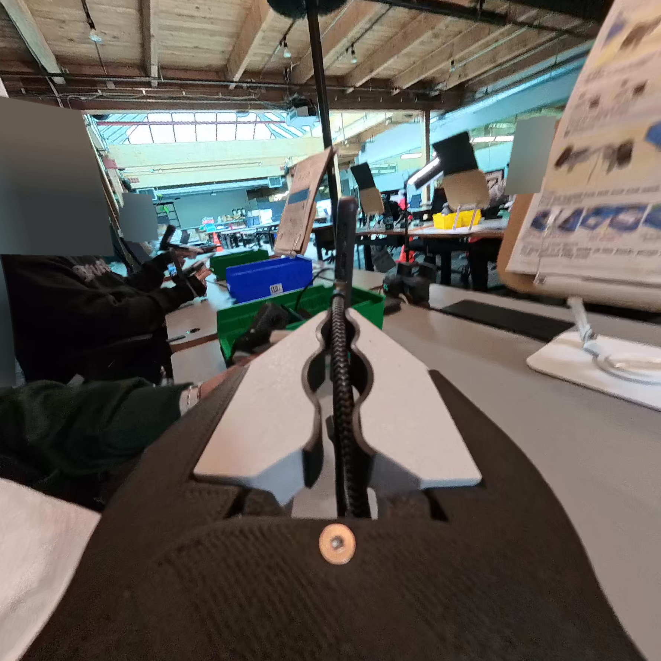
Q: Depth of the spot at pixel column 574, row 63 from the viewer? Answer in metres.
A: The spot at pixel column 574, row 63 sits about 4.950 m away.
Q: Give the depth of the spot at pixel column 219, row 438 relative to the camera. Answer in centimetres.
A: Roughly 7.2 cm.
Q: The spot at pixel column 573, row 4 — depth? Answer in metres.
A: I'd estimate 2.991 m.
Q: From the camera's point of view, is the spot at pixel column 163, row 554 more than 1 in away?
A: Yes
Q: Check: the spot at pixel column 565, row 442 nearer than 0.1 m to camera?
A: No
